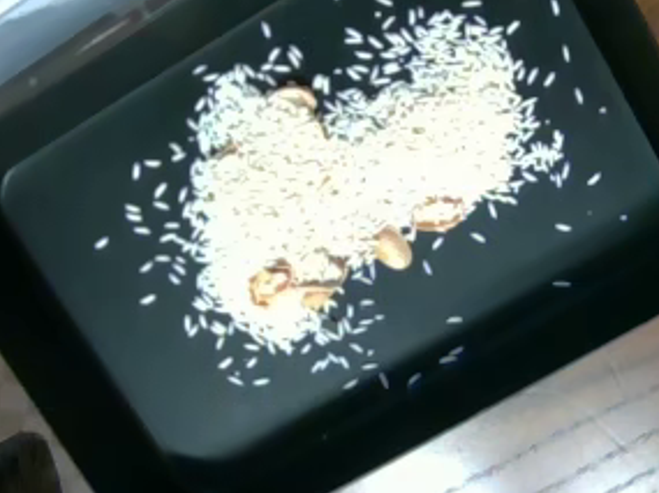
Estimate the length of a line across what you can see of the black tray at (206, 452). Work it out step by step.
Physical size ≈ 27.4 cm
Opposite edges: (17, 374), (644, 21)
Apparent size = √((644 − 17)² + (374 − 21)²) = 720 px
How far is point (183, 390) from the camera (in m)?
0.327
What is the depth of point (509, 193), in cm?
30.9
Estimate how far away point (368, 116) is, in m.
0.305
